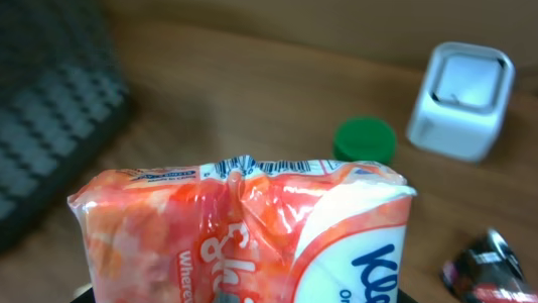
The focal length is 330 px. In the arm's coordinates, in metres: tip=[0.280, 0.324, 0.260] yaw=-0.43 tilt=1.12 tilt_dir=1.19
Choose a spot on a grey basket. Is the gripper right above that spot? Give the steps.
Grey basket: at (26, 105)
Spot straight below the gripper: (245, 276)
Error right in the picture ~ -0.276 m
Error up in the picture ~ 0.251 m
Picture right, in the arm's axes = (cos(yaw), sin(yaw)) = (cos(-0.43), sin(-0.43)) = (0.909, -0.417)
Picture up, in the arm's axes = (-sin(yaw), cos(yaw)) = (0.417, 0.909)
Move = error right * picture right + error up * picture up = -0.276 * (0.909, -0.417) + 0.251 * (0.417, 0.909) = (-0.146, 0.343) m
Target = tip + move = (0.280, 0.324) + (-0.146, 0.343) = (0.134, 0.667) m
Distance to move = sqrt((-0.146)**2 + 0.343**2) = 0.373 m
Lined up (within 0.02 m)? 0.373 >= 0.02, so no
